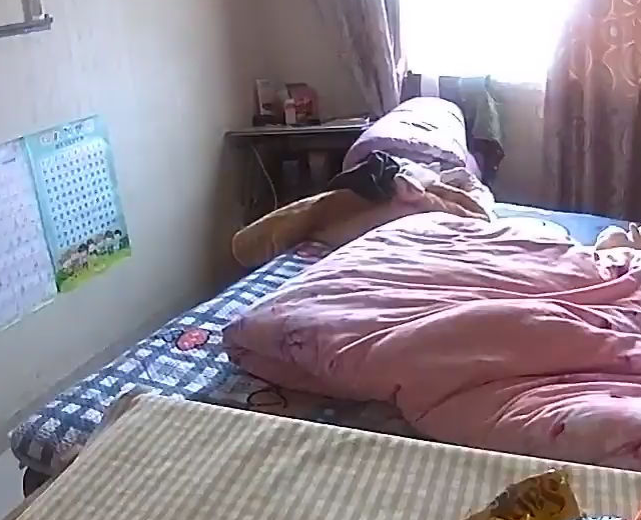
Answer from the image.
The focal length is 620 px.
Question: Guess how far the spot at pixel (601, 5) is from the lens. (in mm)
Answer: 2307 mm

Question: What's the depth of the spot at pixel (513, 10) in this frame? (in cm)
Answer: 251.8 cm

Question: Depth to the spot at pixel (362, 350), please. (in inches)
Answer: 39.3 in

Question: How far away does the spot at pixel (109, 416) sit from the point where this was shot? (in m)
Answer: 0.497 m

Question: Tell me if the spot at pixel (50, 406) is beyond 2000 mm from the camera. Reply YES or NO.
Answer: NO

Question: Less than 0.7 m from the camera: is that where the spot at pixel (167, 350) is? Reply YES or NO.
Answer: NO

